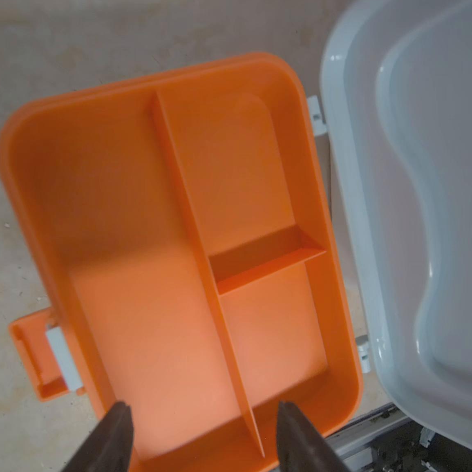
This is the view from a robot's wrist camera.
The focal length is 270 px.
- distance left right from fingers to the orange tray @ (160,175)?
- To line the gripper up with the orange tray @ (160,175), it needs to move 1.9 centimeters left.
- For this image, determine the depth of the orange tray @ (160,175).
- Looking through the camera, the orange tray @ (160,175) is about 14.9 centimeters away.
- Which direction along the image's vertical axis must the gripper shift to point at the orange tray @ (160,175)?
- For the jaws to point directly at the orange tray @ (160,175), the camera frame direction is up.
